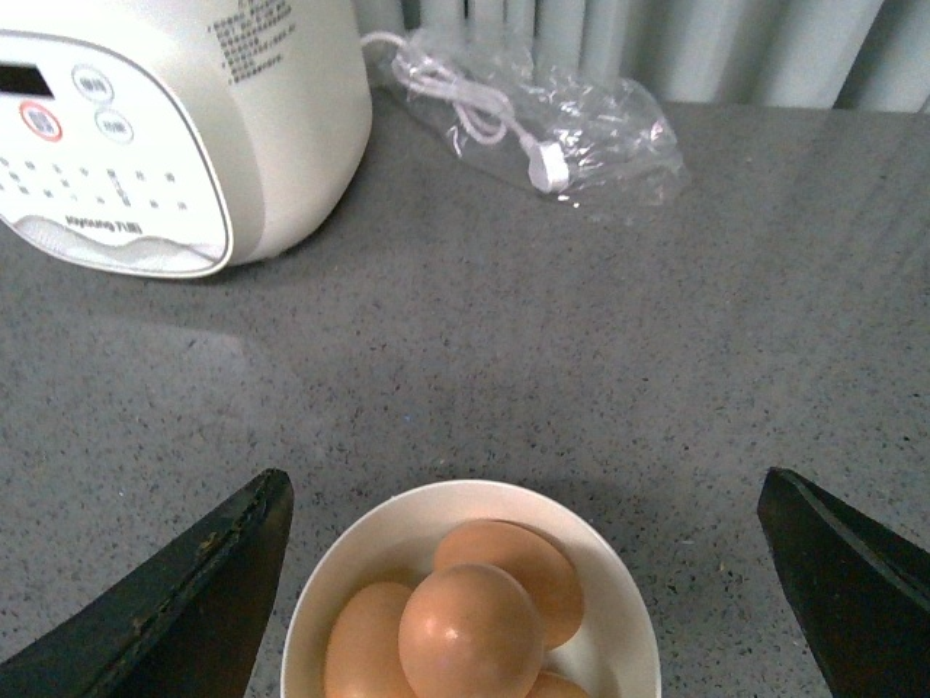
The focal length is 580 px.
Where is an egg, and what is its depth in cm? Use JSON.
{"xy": [470, 640], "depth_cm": 15.0}
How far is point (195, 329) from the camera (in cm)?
33.3
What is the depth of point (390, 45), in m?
0.468
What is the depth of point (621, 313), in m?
0.335
